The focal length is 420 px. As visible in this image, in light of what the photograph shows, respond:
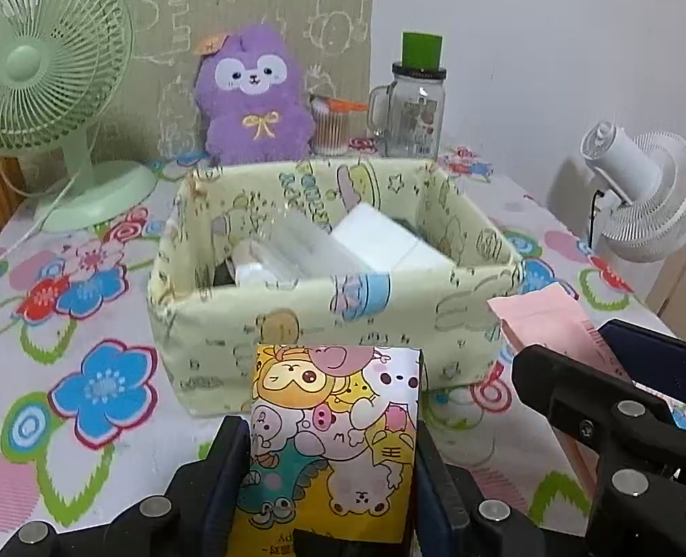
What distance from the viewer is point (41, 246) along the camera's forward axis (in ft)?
1.28

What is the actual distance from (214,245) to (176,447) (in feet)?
0.54

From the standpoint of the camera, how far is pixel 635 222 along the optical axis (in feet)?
2.13

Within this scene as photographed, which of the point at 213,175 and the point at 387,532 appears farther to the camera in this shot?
the point at 213,175

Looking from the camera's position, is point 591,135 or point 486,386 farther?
point 591,135

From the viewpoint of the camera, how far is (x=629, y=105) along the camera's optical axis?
749 millimetres

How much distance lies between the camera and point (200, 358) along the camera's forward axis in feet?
0.64

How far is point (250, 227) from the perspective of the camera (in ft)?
1.05

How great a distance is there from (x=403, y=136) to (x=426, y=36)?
0.464ft

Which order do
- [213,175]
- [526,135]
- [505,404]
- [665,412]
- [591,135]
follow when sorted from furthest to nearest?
[526,135] > [591,135] > [213,175] > [505,404] > [665,412]

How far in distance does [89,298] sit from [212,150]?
0.25m

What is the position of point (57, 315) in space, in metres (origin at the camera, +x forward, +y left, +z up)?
(0.305, 0.247, -0.027)

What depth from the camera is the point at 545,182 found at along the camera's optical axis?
0.82 meters

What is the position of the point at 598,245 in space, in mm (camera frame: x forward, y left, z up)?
(735, -512, 76)

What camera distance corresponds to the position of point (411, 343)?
223mm

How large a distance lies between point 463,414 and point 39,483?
0.897 feet

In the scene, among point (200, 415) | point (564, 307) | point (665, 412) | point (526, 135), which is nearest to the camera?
point (665, 412)

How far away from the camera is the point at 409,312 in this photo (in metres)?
0.20

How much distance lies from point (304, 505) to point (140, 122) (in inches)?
23.92

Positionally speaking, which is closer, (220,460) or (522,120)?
(220,460)

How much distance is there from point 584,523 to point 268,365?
0.698 feet

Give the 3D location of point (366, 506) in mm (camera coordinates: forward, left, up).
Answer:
(89, -6, -53)

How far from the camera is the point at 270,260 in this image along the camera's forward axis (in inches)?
10.56
